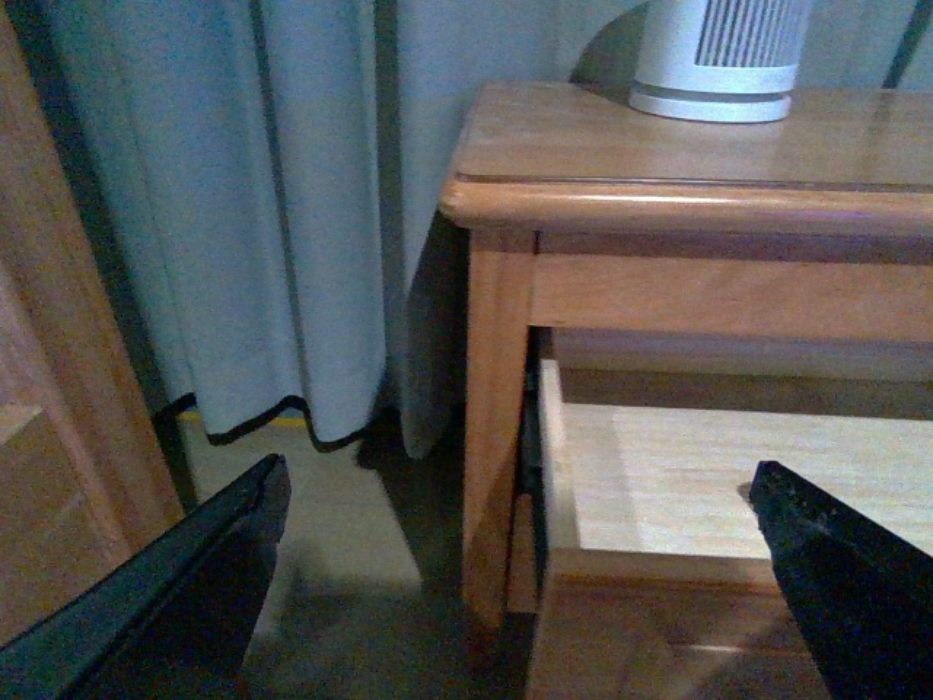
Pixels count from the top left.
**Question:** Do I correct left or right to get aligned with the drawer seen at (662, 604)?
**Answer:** right

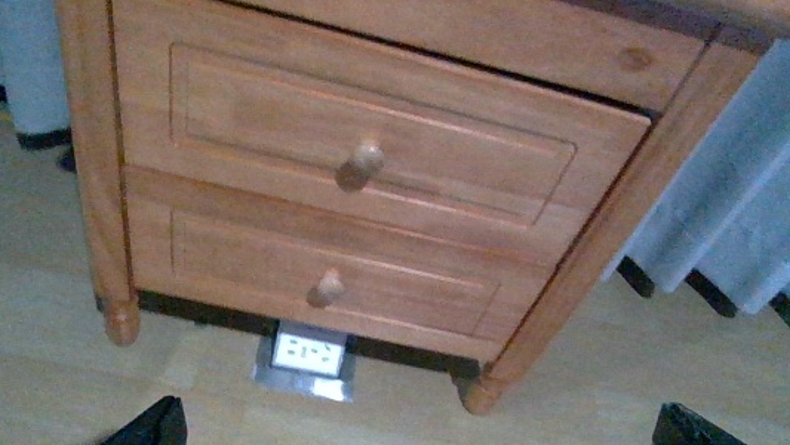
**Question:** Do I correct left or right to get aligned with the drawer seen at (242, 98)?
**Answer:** left

